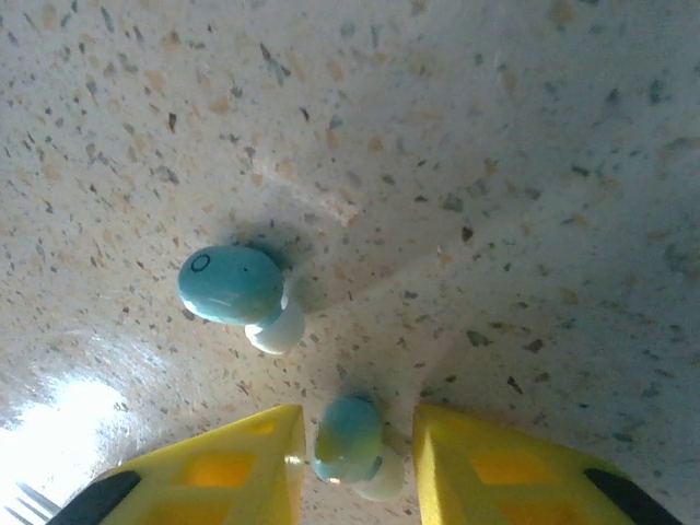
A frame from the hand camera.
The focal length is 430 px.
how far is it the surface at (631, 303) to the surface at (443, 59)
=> 47 mm
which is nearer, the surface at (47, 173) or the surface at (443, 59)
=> the surface at (443, 59)
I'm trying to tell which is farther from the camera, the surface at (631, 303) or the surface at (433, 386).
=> the surface at (433, 386)
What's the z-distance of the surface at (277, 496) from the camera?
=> 66 mm
